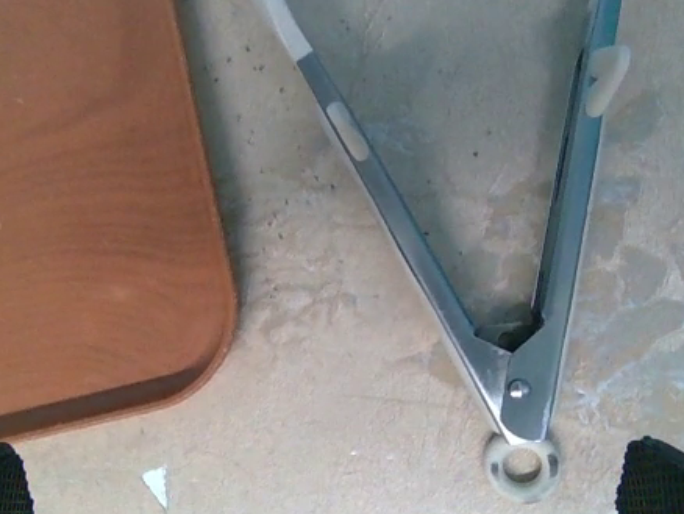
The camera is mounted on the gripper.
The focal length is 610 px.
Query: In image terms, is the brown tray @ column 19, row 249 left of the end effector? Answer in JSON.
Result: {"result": true}
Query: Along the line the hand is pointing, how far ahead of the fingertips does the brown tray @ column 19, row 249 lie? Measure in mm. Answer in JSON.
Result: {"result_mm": 131}
